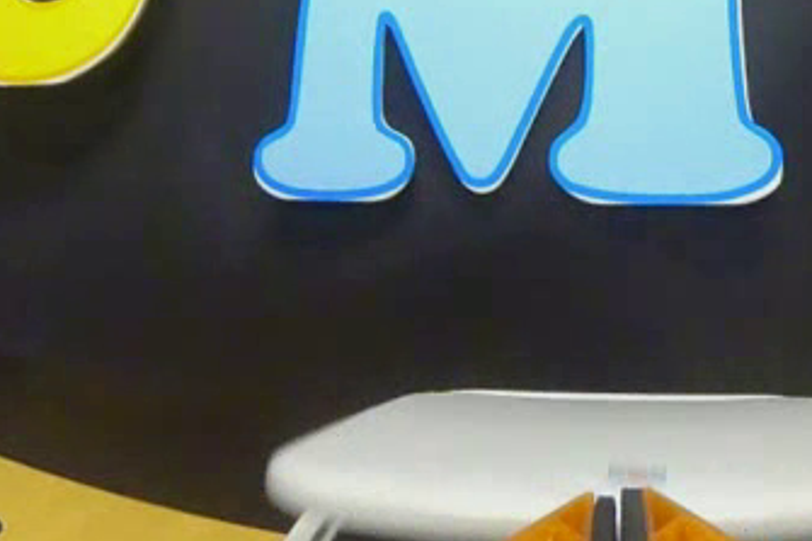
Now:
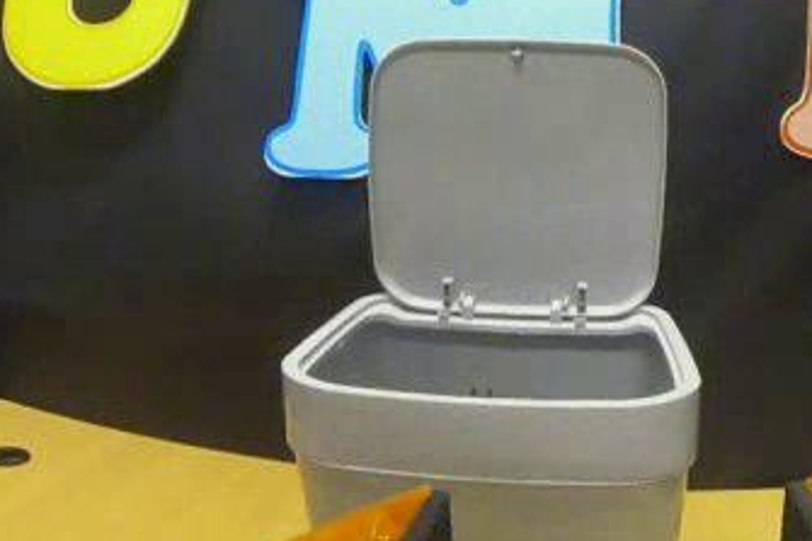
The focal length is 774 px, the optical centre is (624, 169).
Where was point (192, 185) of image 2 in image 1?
[170, 205]
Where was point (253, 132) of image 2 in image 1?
[241, 137]
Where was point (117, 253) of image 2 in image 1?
[85, 290]
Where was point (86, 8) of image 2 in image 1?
out of view
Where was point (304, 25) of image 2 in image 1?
out of view
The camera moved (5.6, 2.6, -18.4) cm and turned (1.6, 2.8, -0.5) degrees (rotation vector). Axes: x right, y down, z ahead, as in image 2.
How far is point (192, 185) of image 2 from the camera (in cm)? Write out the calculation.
Same point in image 1: (170, 205)
Lens distortion: too large to triangulate
Depth ≈ 68.2 cm
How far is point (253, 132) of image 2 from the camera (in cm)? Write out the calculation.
Same point in image 1: (241, 137)
Lens distortion: too large to triangulate
Depth ≈ 68.0 cm
